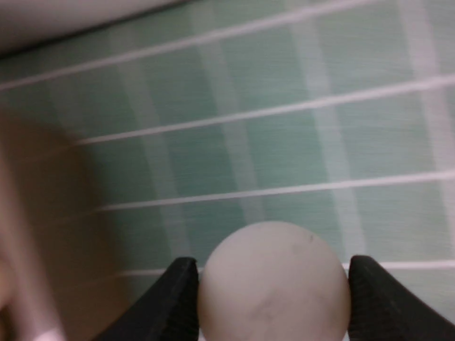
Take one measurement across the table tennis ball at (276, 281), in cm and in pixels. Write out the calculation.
Real size ≈ 3.5 cm
Edges: (200, 281), (347, 281)
Apparent size = 347 − 200 = 147 px
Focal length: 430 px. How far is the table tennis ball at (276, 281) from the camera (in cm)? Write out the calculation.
Distance from the camera = focal length × real size ÷ apparent size = 430 × 3.5 ÷ 147 = 10.2 cm
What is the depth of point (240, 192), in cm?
22.3
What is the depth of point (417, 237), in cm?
19.7
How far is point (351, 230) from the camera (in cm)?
20.7
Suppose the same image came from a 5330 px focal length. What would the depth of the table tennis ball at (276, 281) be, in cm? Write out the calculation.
Distance from the camera = focal length × real size ÷ apparent size = 5330 × 3.5 ÷ 147 = 126.9 cm
